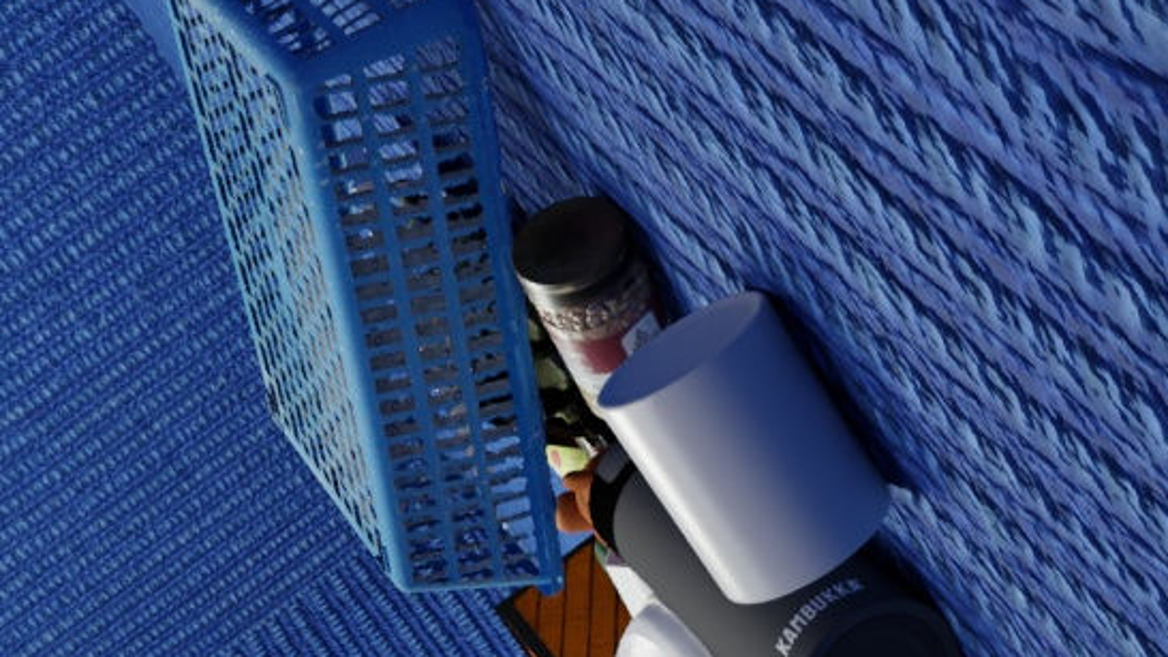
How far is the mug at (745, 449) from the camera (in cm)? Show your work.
Edge pixels: (667, 327), (830, 573)
True size ≈ 11.9 cm
Size in pixels = √((830 - 667)² + (573 - 327)²) = 295 px
Focal length ≈ 1960 px
Depth = focal length · true size / size in pixels = 1960 · 11.9 / 295 = 79.1 cm
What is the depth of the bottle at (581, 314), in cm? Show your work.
Edge pixels: (576, 196), (595, 412)
True size ≈ 10.3 cm
Size in pixels = √((595 - 576)² + (412 - 196)²) = 217 px
Depth = focal length · true size / size in pixels = 1960 · 10.3 / 217 = 93.0 cm
